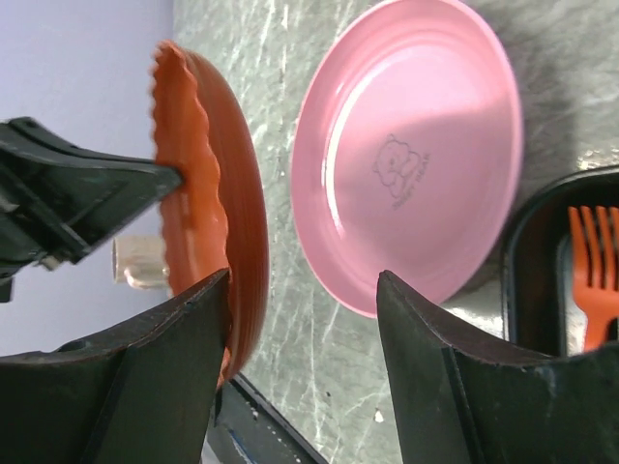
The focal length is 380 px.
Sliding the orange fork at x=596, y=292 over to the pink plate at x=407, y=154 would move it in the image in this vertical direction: up.
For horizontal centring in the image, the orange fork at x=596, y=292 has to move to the left.
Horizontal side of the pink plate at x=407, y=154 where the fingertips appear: left
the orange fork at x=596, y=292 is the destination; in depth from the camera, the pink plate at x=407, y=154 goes closer
